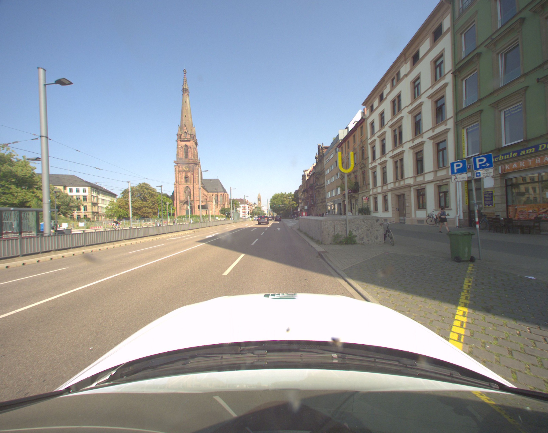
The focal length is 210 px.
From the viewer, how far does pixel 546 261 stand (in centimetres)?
579

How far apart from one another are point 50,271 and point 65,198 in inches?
3971

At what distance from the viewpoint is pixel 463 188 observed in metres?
14.7

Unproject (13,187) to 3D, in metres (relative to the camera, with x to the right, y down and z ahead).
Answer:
(-61.08, -6.39, 47.31)

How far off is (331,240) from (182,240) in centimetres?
1107

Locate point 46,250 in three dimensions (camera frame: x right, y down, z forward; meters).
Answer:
(-11.06, 1.67, 9.80)

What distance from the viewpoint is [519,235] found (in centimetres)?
1006

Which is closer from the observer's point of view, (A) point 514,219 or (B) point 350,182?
(A) point 514,219

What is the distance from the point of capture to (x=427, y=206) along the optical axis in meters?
18.3

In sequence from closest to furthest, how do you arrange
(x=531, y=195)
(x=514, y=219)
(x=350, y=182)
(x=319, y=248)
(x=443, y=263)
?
(x=443, y=263) < (x=319, y=248) < (x=514, y=219) < (x=531, y=195) < (x=350, y=182)

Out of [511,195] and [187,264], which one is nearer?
[187,264]

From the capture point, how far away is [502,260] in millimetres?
6261

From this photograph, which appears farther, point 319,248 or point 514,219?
point 514,219

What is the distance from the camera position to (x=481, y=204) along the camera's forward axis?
13696 mm

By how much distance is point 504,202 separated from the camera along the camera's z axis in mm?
12221

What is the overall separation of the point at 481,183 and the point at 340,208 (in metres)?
32.0

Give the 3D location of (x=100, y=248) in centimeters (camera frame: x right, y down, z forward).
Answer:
(-1046, 196, 1213)

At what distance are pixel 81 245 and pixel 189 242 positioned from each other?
18.5ft

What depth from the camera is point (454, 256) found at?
6391 millimetres

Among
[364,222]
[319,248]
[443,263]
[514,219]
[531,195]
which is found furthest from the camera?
[531,195]

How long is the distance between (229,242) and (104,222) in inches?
1138

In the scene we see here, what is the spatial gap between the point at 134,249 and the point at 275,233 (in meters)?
10.6

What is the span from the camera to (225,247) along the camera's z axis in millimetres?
10481
